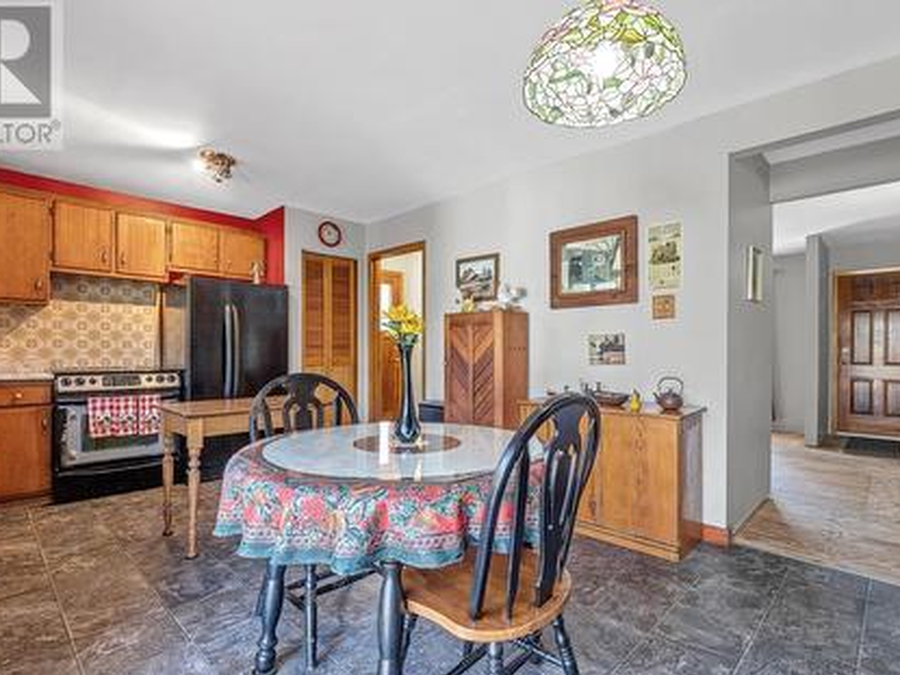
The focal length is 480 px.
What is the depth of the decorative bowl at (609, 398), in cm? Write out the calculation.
Opposite edges: (589, 393), (629, 397)
Real size ≈ 25.3 cm
Apparent size = √((629 - 589)² + (397 - 393)²) = 40 px
Distance from the camera = focal length · real size / apparent size = 480 · 25.3 / 40 = 303.6 cm
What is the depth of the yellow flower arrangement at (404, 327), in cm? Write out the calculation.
Opposite edges: (379, 325), (423, 325)
Real size ≈ 17.1 cm
Apparent size = 423 - 379 = 44 px
Distance from the camera = focal length · real size / apparent size = 480 · 17.1 / 44 = 186.5 cm
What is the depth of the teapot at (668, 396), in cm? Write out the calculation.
Opposite edges: (668, 375), (668, 412)
Real size ≈ 22.2 cm
Apparent size = 412 - 375 = 37 px
Distance from the camera = focal length · real size / apparent size = 480 · 22.2 / 37 = 288.0 cm
